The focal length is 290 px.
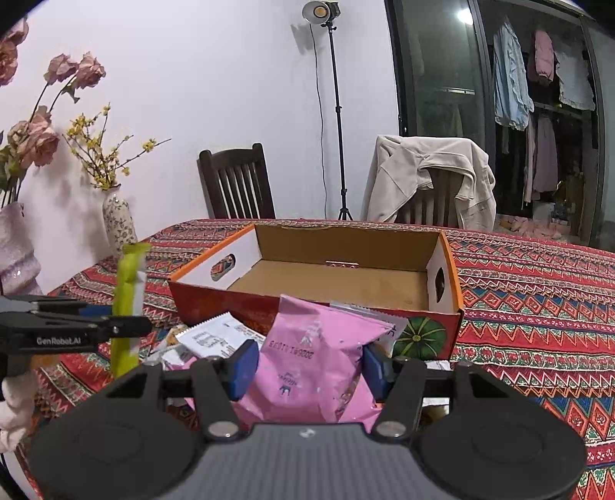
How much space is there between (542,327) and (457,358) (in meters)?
0.15

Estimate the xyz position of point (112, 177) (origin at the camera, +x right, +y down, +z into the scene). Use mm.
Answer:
(-446, -229, 507)

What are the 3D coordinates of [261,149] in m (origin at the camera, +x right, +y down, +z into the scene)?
(-0.214, -0.592, 1.214)

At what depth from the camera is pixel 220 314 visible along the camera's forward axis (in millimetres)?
312

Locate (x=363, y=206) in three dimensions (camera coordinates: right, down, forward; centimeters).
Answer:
(25.3, -32.9, 126.6)

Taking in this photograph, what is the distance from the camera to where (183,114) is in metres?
0.80

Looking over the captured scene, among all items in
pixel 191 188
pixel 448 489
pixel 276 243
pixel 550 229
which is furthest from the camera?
pixel 550 229

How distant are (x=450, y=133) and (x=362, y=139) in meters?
0.67

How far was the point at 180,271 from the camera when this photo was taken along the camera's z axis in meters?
0.34

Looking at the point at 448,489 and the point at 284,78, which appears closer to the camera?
the point at 448,489

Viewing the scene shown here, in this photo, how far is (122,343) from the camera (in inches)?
8.20

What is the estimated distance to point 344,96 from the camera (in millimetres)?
1587

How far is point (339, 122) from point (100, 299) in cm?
171.4

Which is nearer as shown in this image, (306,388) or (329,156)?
(306,388)

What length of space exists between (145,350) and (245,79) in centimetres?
124.8

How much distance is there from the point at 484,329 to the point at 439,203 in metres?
0.96

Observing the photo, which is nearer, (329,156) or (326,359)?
(326,359)

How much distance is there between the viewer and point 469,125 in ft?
5.16

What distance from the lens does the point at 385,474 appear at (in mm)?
42

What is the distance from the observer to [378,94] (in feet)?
5.15

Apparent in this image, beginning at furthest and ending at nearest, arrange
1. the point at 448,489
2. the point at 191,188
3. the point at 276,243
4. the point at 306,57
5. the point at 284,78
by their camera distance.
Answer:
the point at 306,57
the point at 284,78
the point at 191,188
the point at 276,243
the point at 448,489

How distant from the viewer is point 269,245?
0.52 m

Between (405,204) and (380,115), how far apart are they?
2.938 feet
